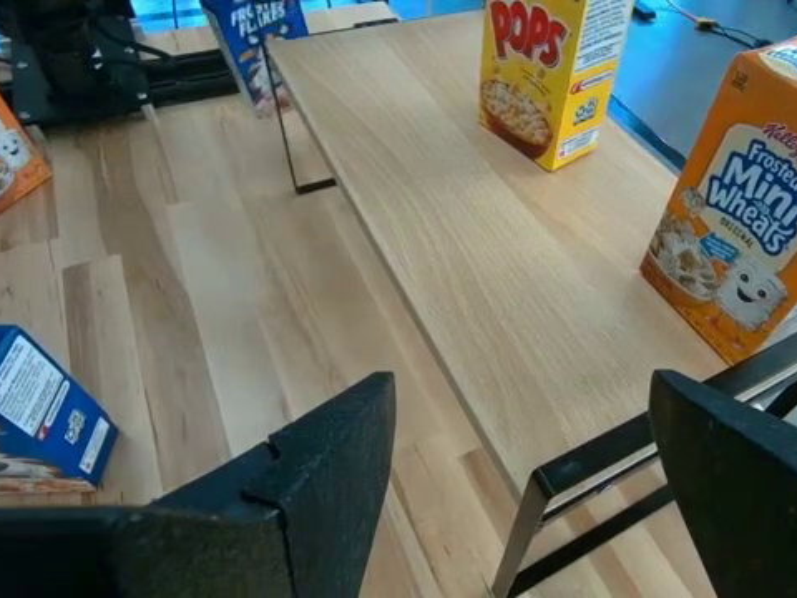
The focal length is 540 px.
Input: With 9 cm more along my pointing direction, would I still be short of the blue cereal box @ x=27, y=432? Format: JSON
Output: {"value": true}
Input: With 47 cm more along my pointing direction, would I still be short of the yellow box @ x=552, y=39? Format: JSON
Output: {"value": false}
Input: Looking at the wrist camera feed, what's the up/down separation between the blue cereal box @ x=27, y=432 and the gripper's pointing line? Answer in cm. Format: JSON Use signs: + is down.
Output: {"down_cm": 10.6}
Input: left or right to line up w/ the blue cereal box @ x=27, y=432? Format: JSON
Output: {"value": "left"}
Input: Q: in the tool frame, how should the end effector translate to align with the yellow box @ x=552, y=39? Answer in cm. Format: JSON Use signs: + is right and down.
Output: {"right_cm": 2.8, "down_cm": -8.5}
